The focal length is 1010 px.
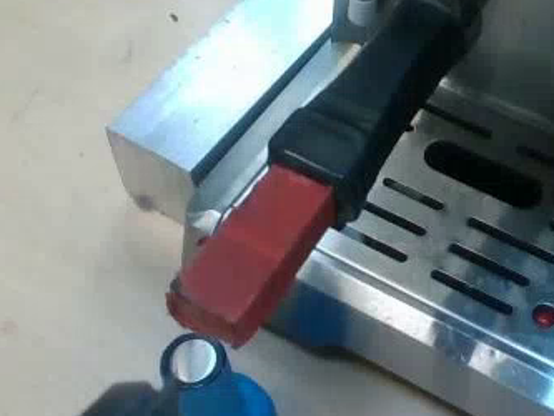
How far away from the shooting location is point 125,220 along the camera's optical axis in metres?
0.512

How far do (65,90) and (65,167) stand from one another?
54 millimetres

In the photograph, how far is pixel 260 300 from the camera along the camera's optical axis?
0.826ft

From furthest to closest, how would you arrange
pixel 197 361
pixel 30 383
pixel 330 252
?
1. pixel 30 383
2. pixel 330 252
3. pixel 197 361

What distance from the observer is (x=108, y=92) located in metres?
0.566

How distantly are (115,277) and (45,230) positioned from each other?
0.154ft

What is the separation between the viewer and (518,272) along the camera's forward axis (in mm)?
407

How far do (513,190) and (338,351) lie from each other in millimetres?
106

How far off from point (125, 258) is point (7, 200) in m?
0.073

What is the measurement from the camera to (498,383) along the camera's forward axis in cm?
38.2

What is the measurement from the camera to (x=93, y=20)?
23.64 inches

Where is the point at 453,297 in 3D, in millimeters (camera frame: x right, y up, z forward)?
(71, -36, 403)

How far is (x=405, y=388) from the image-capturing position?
441 mm

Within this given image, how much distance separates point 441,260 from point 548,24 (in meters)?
0.107

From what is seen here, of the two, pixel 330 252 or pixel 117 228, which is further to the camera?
pixel 117 228

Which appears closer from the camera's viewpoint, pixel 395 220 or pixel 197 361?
pixel 197 361

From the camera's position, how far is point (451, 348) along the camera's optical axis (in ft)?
1.285

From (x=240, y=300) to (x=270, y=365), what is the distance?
0.695 ft

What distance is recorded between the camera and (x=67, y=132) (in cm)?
55.0

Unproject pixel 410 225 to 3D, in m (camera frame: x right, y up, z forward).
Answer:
(0.056, -0.007, 0.428)

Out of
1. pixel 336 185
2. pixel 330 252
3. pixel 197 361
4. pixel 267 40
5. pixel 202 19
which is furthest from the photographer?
pixel 202 19

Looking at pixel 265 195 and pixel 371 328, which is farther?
pixel 371 328

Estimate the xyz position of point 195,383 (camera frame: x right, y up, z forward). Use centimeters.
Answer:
(-2.9, -6.4, 37.7)
